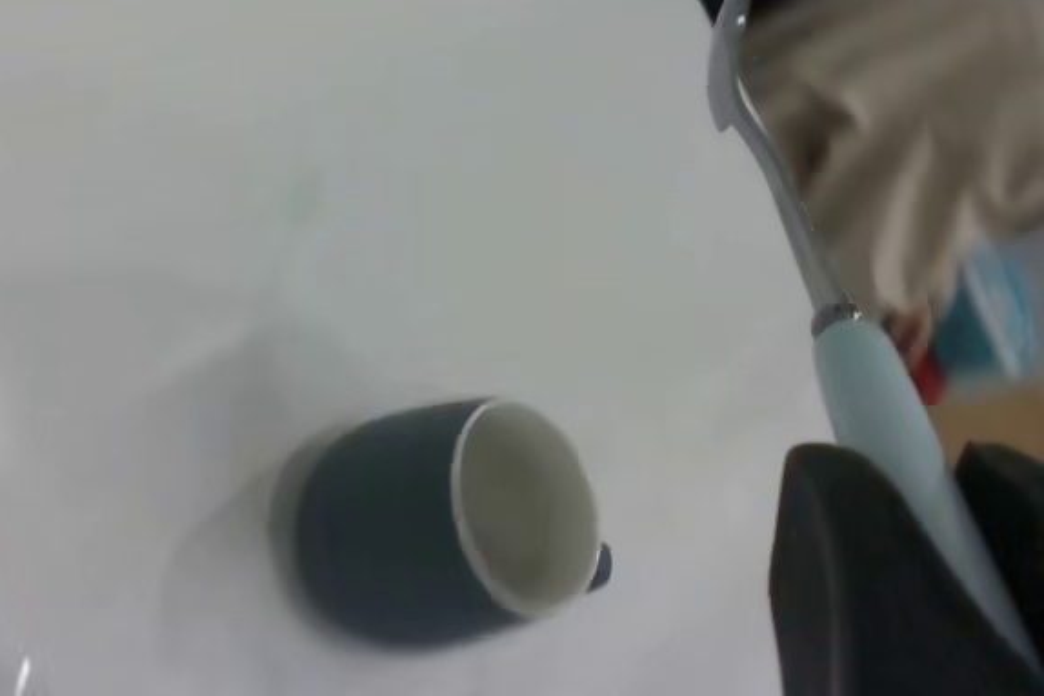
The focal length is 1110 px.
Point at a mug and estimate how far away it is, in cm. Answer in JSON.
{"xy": [448, 524], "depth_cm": 37.5}
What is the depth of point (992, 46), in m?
1.134
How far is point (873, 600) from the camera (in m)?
0.088
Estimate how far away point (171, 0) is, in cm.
47.0
